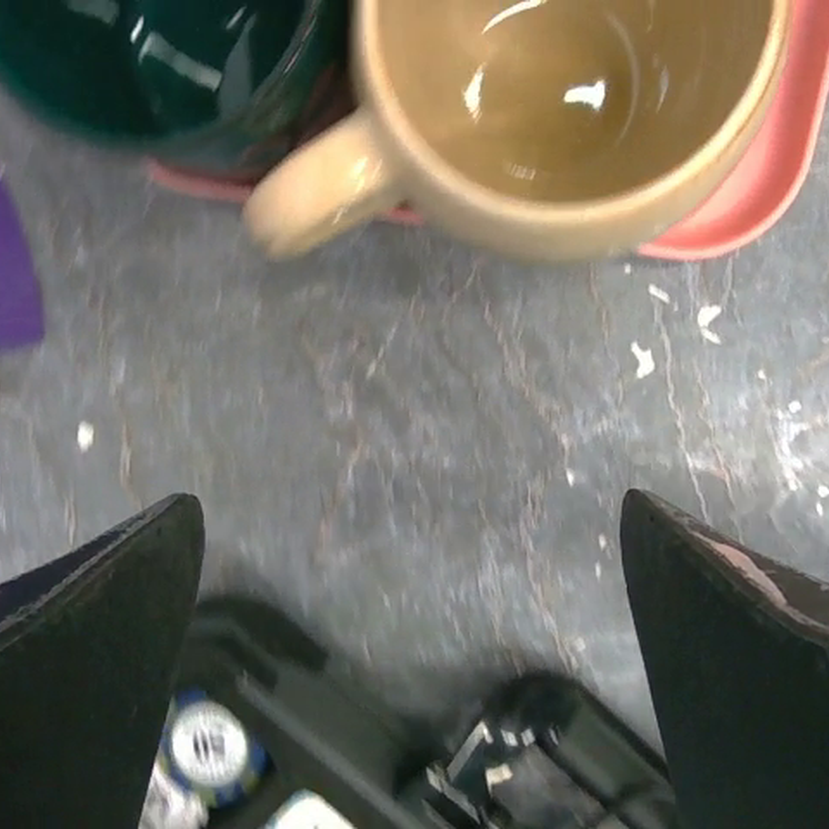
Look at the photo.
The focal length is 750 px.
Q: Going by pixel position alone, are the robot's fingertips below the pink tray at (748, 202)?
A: yes
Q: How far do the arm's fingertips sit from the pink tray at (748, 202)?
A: 15.6 centimeters
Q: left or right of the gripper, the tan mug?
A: right
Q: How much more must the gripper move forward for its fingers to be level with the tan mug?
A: 13.2 centimeters
